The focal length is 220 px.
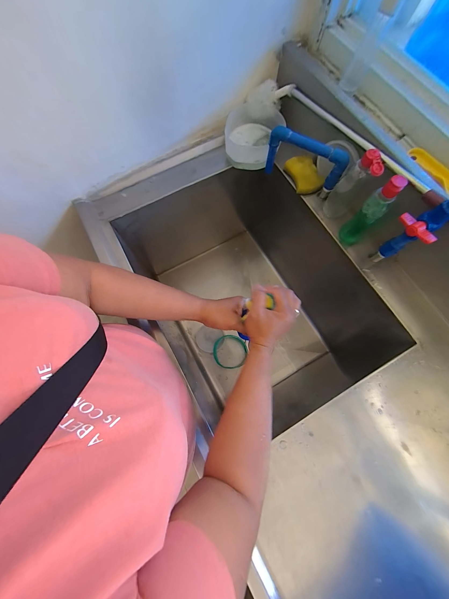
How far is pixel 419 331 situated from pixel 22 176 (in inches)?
36.20

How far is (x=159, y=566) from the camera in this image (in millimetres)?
154

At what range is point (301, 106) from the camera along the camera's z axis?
526 mm

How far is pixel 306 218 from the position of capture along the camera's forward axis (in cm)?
80.8

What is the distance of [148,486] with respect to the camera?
161 millimetres

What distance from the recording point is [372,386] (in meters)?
0.434

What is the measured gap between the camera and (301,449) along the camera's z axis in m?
0.409

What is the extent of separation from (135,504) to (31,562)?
0.184 feet

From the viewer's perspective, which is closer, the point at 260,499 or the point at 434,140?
the point at 260,499

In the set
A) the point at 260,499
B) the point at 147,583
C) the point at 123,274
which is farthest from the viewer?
the point at 123,274

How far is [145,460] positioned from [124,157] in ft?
2.024

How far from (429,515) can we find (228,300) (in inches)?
20.14

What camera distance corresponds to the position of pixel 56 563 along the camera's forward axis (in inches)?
4.34

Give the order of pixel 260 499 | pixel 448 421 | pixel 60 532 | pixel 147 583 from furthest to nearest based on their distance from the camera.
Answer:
pixel 448 421 > pixel 260 499 > pixel 147 583 > pixel 60 532

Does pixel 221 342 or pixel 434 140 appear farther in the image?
pixel 221 342

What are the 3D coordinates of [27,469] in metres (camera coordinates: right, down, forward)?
(-0.125, 0.108, 0.137)

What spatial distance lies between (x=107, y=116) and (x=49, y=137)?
0.116m

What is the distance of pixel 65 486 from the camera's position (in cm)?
13.8

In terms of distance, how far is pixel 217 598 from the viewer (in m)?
0.160

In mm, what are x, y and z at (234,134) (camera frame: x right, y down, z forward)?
(28, -448, 587)

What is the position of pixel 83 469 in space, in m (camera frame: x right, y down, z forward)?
(-0.098, 0.119, 0.150)

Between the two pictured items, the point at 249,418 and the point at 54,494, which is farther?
the point at 249,418

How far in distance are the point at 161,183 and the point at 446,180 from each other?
1.986 ft
